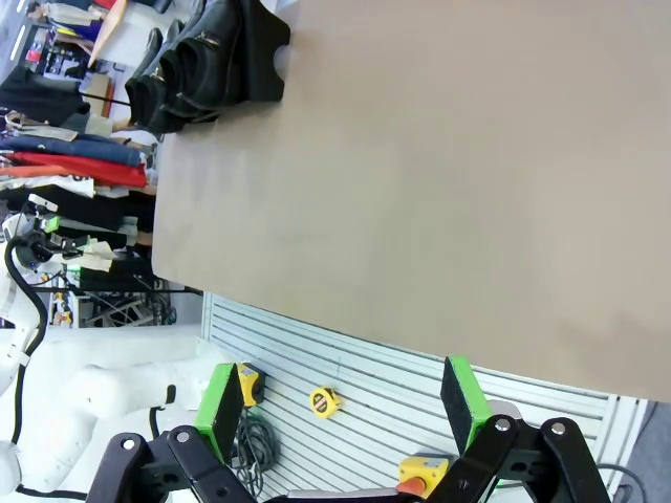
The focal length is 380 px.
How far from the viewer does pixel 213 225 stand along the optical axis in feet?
2.511

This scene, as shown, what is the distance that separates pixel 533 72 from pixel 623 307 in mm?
271

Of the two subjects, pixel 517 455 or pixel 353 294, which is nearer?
pixel 517 455

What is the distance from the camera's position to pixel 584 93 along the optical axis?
316 millimetres

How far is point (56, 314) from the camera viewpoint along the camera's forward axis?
289.1 centimetres

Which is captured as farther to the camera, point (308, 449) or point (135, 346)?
point (135, 346)

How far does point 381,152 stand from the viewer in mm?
494

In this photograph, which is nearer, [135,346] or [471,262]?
[471,262]

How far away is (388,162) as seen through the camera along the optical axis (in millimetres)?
487

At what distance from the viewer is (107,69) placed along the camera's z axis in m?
5.545

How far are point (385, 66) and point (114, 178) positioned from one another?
1637mm

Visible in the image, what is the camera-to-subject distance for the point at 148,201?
1.863 metres

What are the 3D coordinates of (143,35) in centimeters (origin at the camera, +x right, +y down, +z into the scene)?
(-182.7, -214.5, 285.5)

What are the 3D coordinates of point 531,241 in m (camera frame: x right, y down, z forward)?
(0.205, -0.020, 0.364)

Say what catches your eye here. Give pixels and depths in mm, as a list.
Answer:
- shoes (194,64): 597 mm
- stand (263,53): 593 mm
- bare worktop (440,177): 437 mm

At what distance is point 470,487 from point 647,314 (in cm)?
32.8

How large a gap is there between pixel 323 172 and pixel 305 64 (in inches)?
8.34

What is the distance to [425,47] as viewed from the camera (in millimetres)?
448
